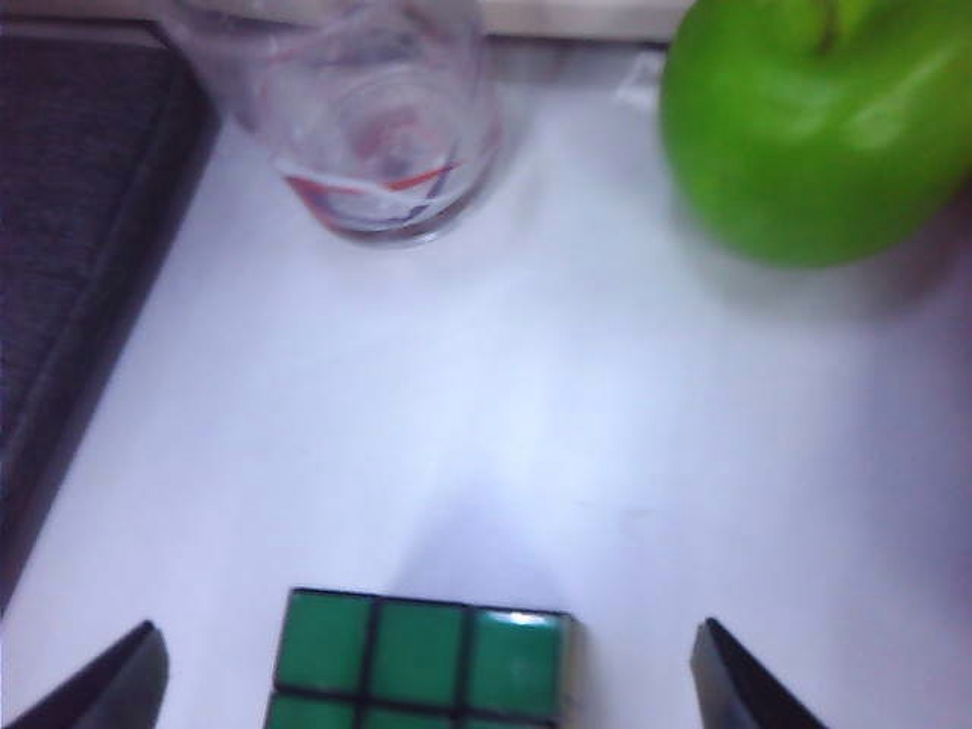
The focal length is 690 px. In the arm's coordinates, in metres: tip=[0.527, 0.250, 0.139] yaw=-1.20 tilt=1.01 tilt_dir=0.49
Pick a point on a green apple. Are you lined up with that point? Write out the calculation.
Green apple: pixel (820, 128)
Where the gripper would land, going straight down: (504, 655)
Error right in the picture ~ 0.076 m
Error up in the picture ~ 0.110 m
Picture right, in the arm's axes = (cos(yaw), sin(yaw)) = (cos(-1.20), sin(-1.20)) = (0.362, -0.932)
Picture up, in the arm's axes = (-sin(yaw), cos(yaw)) = (0.932, 0.362)
Move = error right * picture right + error up * picture up = 0.076 * (0.362, -0.932) + 0.110 * (0.932, 0.362) = (0.130, -0.031) m
Target = tip + move = (0.527, 0.250) + (0.130, -0.031) = (0.657, 0.219) m
Distance to move = sqrt(0.130**2 + (-0.031)**2) = 0.134 m
Lined up (within 0.02 m)? 0.134 >= 0.02, so no
